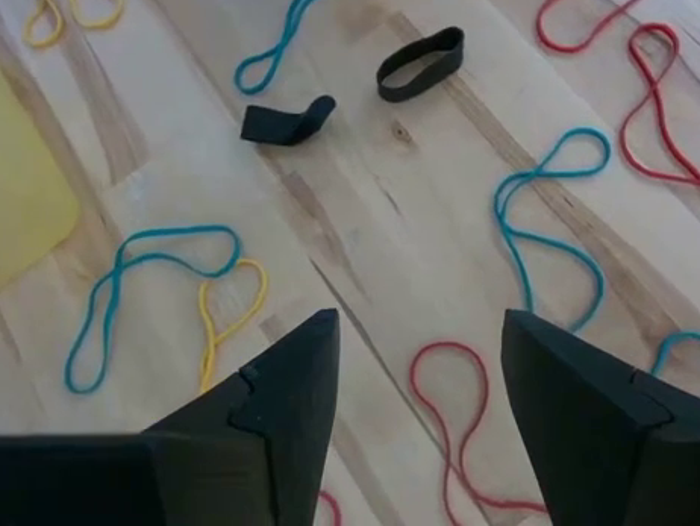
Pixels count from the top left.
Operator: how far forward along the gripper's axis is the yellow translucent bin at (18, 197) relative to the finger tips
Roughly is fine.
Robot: Still 16 cm.
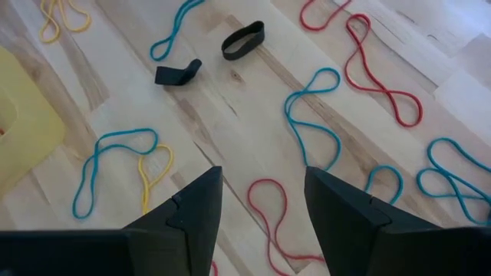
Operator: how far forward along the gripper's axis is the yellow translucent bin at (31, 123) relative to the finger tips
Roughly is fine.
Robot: Still 15 cm.
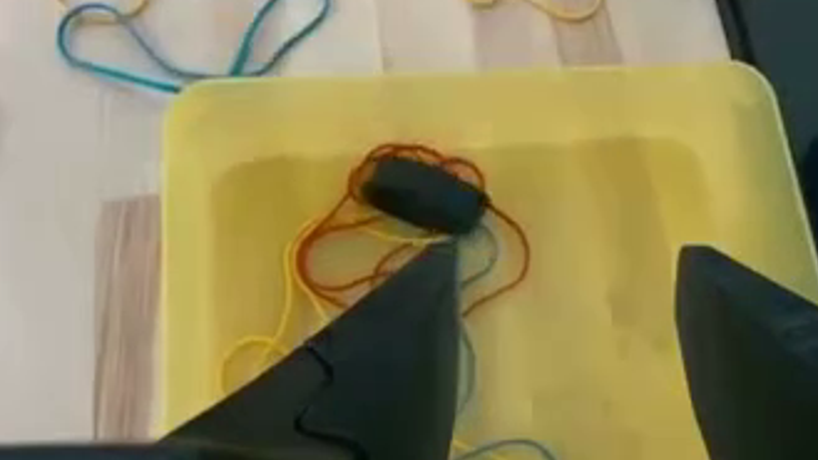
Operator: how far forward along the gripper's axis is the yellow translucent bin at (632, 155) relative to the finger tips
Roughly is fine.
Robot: Still 28 cm.
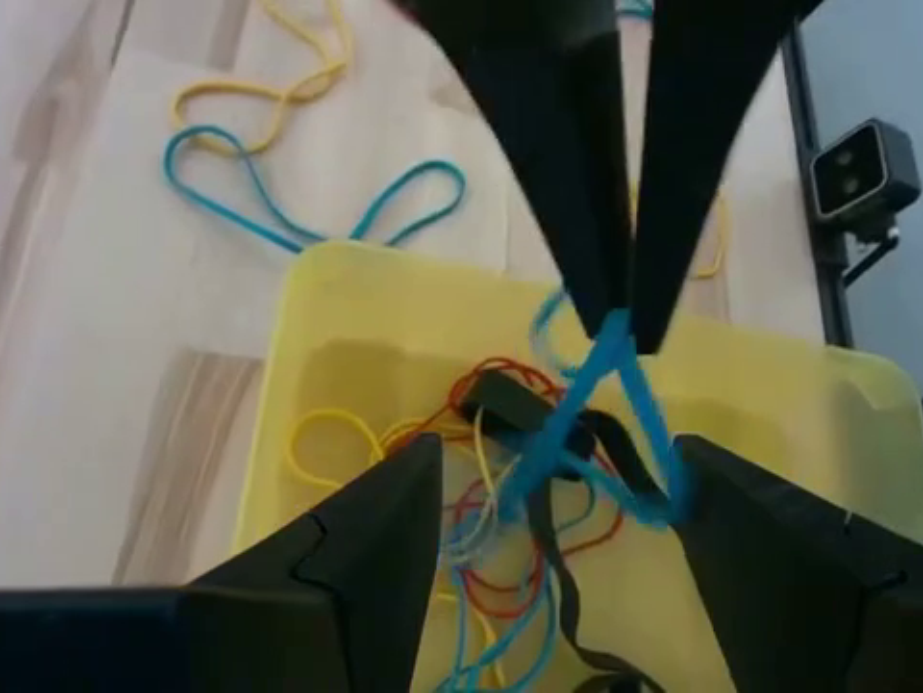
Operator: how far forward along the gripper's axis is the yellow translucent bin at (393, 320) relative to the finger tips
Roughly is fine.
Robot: Still 15 cm.
